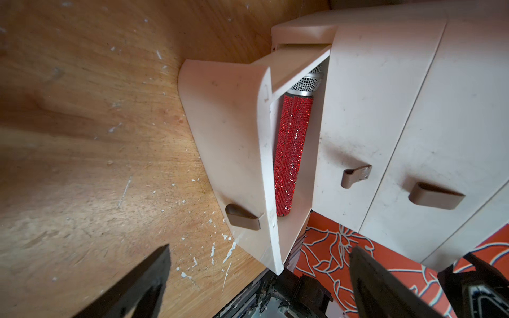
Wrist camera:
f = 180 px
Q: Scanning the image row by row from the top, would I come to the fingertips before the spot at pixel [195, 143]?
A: no
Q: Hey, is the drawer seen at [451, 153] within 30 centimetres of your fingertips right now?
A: yes
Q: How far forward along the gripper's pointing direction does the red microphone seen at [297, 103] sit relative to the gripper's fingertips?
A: 16.5 centimetres
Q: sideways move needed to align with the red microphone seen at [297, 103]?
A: 5.2 centimetres to the right
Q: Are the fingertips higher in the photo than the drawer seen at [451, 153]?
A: no
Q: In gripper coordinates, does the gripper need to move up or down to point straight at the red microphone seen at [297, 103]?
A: up
